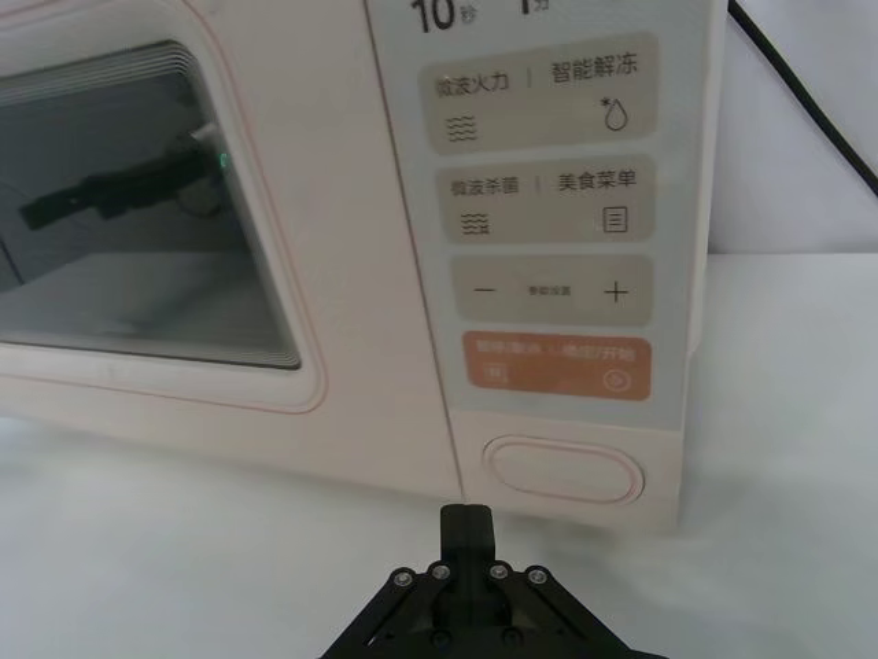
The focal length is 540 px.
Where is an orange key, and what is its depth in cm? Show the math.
Position in the image: (554, 367)
Endpoints: (465, 361), (651, 369)
Span in pixels = sqrt((651 - 465)^2 + (369 - 361)^2) = 186 px
Real span ≈ 5.9 cm
Depth = focal length * real span / span in pixels = 540 * 5.9 / 186 = 17.1 cm
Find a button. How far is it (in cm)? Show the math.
Position in the image: (563, 468)
Endpoints: (485, 459), (641, 481)
Span in pixels = sqrt((641 - 485)^2 + (481 - 459)^2) = 158 px
Real span ≈ 5.6 cm
Depth = focal length * real span / span in pixels = 540 * 5.6 / 158 = 19.1 cm
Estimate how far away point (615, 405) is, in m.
0.172
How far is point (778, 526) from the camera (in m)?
0.208
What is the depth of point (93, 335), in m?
0.274
